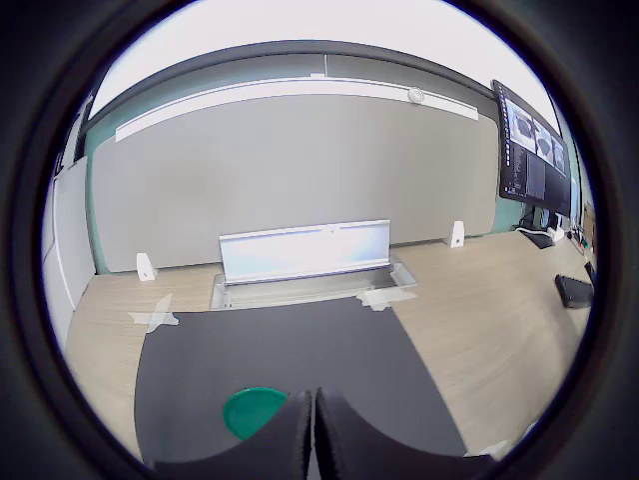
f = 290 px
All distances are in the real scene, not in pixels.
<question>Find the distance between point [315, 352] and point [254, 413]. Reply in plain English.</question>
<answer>They're about 12 cm apart.</answer>
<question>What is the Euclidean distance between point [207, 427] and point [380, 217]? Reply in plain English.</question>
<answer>About 47 cm apart.</answer>
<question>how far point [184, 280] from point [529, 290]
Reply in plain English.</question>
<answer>Somewhere around 70 cm.</answer>
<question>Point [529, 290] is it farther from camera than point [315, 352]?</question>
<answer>Yes.</answer>
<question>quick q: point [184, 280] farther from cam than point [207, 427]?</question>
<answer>Yes.</answer>
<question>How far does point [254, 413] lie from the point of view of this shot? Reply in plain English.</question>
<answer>Estimated at 24 cm.</answer>
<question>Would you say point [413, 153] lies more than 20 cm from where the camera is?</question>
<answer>Yes.</answer>
